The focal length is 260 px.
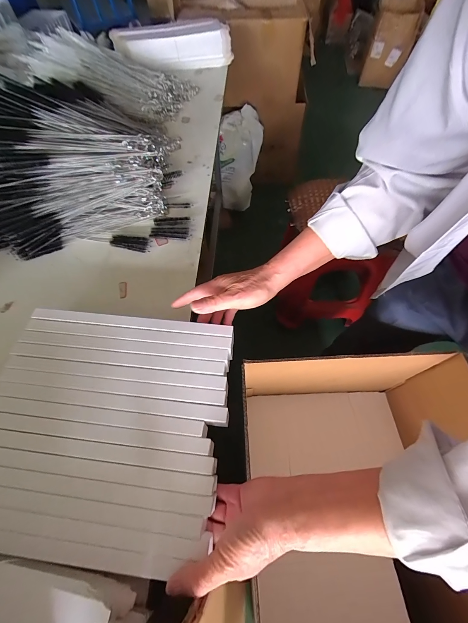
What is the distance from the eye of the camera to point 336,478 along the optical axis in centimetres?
26.9

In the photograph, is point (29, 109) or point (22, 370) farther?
point (29, 109)

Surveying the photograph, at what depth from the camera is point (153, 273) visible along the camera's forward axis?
1.660 feet

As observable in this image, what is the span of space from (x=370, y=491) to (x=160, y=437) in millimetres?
230

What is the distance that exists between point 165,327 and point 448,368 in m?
0.554

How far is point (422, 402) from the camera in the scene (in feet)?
1.995

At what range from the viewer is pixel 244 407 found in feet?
1.521

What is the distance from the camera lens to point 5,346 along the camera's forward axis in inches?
18.17

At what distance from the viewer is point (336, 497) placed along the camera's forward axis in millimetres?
246

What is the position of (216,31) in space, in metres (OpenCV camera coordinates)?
(-0.056, -0.907, 0.857)

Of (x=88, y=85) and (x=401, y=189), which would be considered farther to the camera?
(x=88, y=85)

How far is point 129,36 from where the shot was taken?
0.871m

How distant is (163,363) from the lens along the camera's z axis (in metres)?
0.368

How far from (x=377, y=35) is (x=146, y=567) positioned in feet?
8.071

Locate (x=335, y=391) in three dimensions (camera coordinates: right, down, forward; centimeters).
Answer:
(29.0, 23.1, 75.9)

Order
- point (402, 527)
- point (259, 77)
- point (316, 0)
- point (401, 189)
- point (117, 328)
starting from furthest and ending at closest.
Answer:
point (316, 0), point (259, 77), point (117, 328), point (401, 189), point (402, 527)

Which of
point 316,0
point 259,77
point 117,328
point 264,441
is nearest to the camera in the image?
point 117,328

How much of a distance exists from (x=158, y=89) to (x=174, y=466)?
912 millimetres

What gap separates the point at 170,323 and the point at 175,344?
0.035 m

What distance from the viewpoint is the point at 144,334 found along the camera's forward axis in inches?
15.34

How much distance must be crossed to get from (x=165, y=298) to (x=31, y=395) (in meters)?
0.240

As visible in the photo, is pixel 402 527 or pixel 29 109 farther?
pixel 29 109

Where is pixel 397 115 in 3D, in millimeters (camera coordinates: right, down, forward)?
(154, -185, 250)
